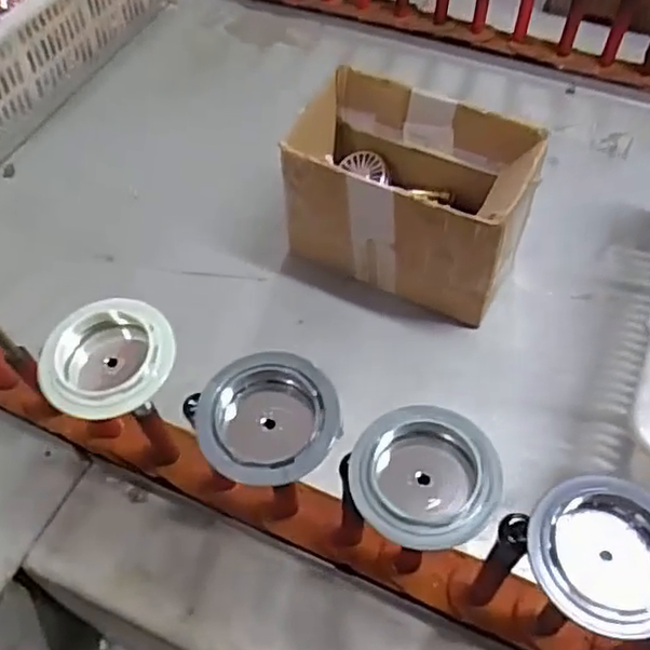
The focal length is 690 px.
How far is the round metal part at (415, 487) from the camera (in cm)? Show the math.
Endpoints: (347, 478), (502, 478)
True span ≈ 8.6 cm
Span in pixels = 502 − 347 = 155 px
Depth = focal length × true span / span in pixels = 690 × 8.6 / 155 = 38.3 cm
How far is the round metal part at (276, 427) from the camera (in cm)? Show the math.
Endpoints: (193, 419), (341, 419)
True span ≈ 8.6 cm
Span in pixels = 341 − 193 = 148 px
Depth = focal length × true span / span in pixels = 690 × 8.6 / 148 = 40.1 cm
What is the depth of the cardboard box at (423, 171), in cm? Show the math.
Endpoints: (280, 145), (524, 227)
True span ≈ 24.7 cm
Span in pixels = √((524 − 280)² + (227 − 145)²) = 257 px
Depth = focal length × true span / span in pixels = 690 × 24.7 / 257 = 66.3 cm
